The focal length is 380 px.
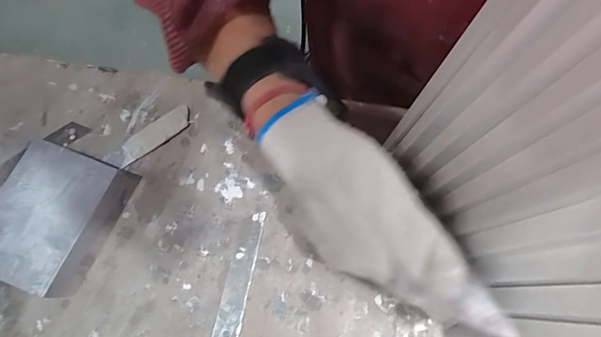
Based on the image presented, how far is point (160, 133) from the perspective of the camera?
308 millimetres

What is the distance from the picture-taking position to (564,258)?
15.8 centimetres

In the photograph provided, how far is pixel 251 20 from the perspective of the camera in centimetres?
24.0

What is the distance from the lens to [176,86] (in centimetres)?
32.6

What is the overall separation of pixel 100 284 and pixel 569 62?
300 millimetres

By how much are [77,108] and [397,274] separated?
0.29 metres

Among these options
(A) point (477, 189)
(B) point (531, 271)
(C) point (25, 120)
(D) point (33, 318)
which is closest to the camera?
(B) point (531, 271)

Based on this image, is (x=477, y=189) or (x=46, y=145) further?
(x=46, y=145)

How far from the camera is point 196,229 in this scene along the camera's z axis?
28.7 cm

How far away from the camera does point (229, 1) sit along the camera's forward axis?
0.22 metres

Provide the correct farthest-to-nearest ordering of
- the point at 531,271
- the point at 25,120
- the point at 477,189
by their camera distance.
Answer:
1. the point at 25,120
2. the point at 477,189
3. the point at 531,271

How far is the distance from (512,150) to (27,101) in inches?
14.26

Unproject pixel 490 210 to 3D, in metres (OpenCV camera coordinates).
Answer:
(0.096, 0.021, 0.196)

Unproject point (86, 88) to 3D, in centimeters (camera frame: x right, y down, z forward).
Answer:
(-18.7, -7.0, 32.1)

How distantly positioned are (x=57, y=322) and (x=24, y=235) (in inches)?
2.62

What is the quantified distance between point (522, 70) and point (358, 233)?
0.10m

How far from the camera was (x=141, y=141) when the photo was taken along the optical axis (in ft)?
1.00

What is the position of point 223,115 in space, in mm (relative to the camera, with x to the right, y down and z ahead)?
(-67, -45, 319)

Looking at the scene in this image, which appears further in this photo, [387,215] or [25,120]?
[25,120]

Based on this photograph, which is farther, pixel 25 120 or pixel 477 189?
pixel 25 120

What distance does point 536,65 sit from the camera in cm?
14.1

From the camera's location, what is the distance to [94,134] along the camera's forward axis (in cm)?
31.0

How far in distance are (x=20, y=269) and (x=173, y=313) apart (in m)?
0.11
